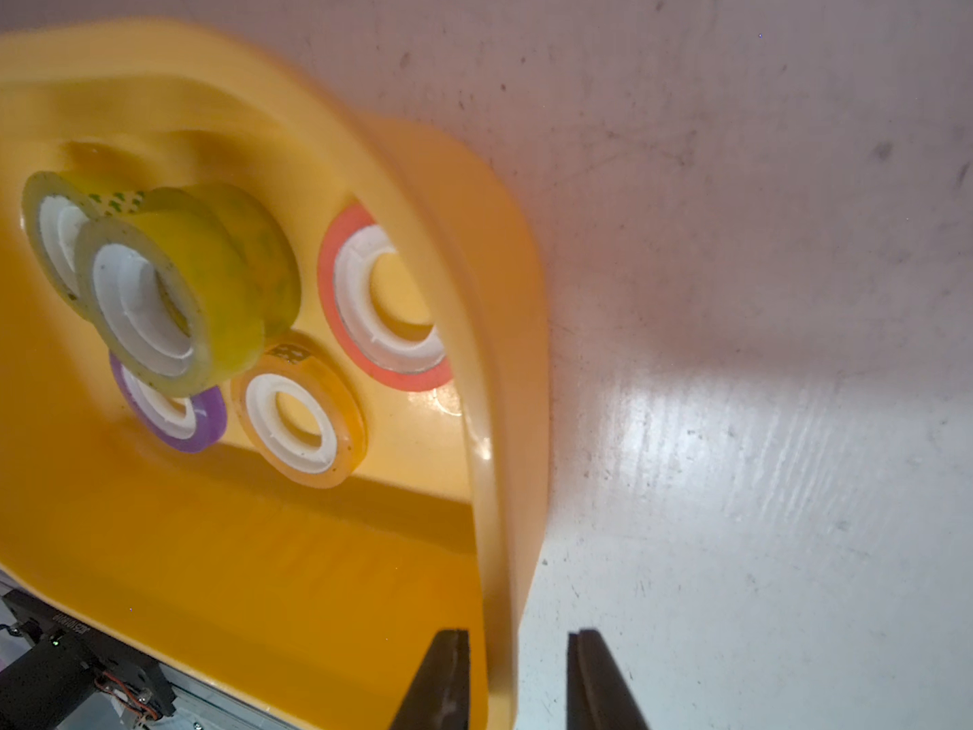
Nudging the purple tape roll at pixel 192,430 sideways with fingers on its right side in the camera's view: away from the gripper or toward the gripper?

Away from the gripper

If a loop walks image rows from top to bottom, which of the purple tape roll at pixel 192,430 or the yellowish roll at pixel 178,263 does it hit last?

The purple tape roll

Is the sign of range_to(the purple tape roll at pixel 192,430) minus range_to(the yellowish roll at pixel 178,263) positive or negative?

Positive

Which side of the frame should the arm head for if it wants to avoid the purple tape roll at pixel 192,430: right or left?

Right

